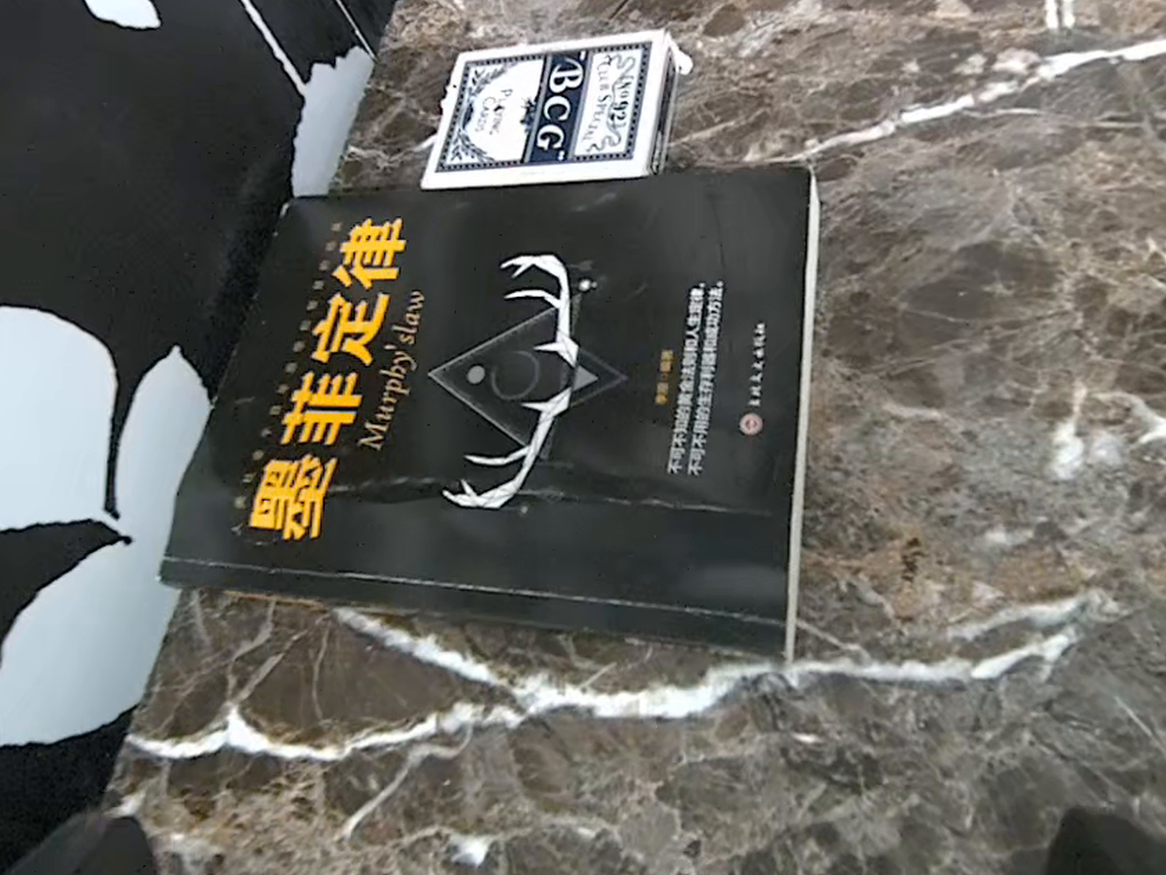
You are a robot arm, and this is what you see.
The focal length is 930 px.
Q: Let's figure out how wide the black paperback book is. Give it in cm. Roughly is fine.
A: Roughly 14 centimetres.
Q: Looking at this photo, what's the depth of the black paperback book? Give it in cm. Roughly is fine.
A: Roughly 30 centimetres.
